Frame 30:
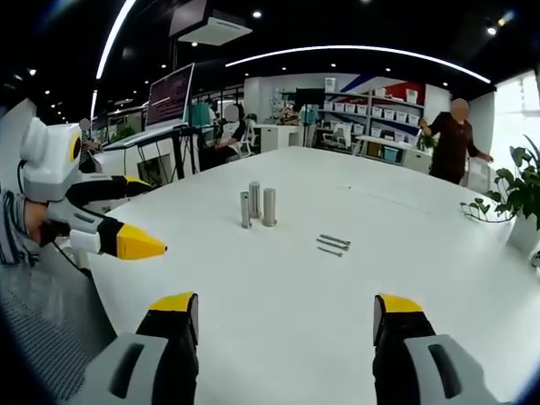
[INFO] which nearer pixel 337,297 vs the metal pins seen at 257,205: Pixel 337,297.
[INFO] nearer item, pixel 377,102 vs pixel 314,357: Pixel 314,357.
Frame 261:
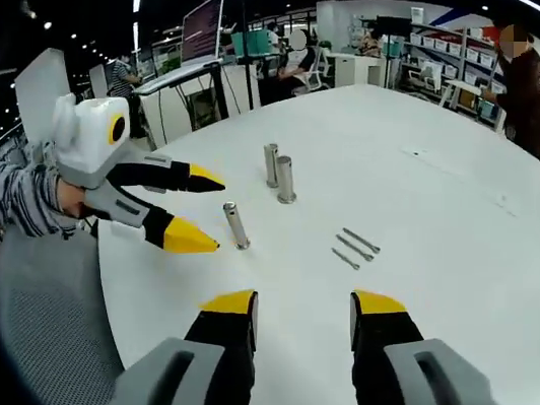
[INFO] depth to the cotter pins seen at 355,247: 22.6 centimeters.
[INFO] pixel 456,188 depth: 27.3 centimeters.
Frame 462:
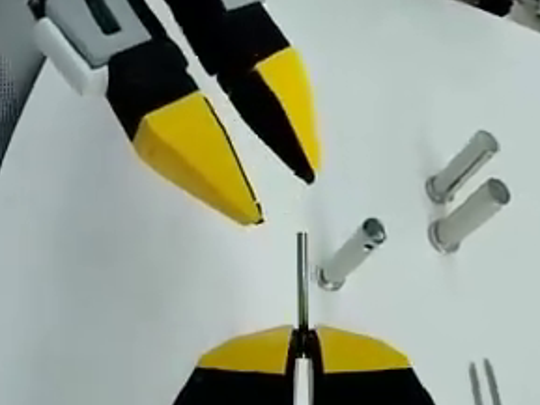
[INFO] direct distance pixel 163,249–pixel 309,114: 12.2 centimeters.
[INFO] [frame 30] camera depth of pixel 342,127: 435.9 centimeters.
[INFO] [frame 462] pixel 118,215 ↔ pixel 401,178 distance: 19.7 centimeters.
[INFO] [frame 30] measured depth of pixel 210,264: 24.5 centimeters.
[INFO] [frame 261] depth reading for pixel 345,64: 268.5 centimeters.
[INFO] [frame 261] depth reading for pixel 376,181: 31.2 centimeters.
